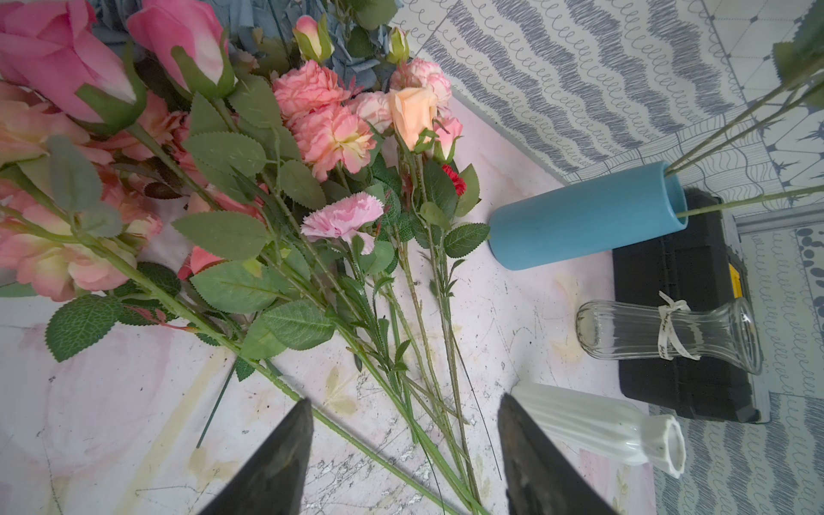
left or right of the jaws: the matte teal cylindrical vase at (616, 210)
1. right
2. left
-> 1. right
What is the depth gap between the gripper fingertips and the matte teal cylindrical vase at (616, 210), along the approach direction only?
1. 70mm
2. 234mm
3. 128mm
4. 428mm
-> 2. 234mm
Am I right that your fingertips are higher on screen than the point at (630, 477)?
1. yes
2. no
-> 1. yes
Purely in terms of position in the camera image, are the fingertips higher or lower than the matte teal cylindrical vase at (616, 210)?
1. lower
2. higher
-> 1. lower
